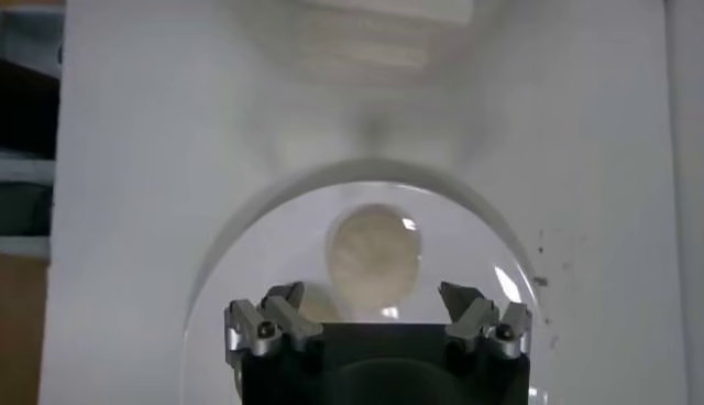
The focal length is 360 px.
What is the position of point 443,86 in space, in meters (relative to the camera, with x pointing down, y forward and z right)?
(-0.110, 0.337, 0.082)

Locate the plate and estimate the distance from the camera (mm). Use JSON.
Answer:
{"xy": [253, 253], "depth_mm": 302}

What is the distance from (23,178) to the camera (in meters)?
0.763

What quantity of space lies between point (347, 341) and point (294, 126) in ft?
0.722

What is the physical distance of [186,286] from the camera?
0.306 m

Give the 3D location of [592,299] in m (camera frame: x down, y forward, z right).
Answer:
(0.090, 0.335, 0.221)

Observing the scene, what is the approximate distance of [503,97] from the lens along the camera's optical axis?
34.1cm

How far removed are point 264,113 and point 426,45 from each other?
164mm

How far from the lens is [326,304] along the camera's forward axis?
31.1 centimetres

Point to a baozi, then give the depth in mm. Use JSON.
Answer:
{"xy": [375, 255], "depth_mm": 317}

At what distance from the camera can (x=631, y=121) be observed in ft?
1.151

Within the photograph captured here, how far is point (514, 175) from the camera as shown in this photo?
1.106 ft

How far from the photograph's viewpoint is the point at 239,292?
0.987ft

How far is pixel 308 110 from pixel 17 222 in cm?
83.3

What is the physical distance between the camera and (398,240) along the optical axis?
12.52 inches

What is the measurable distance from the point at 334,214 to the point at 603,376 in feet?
0.954
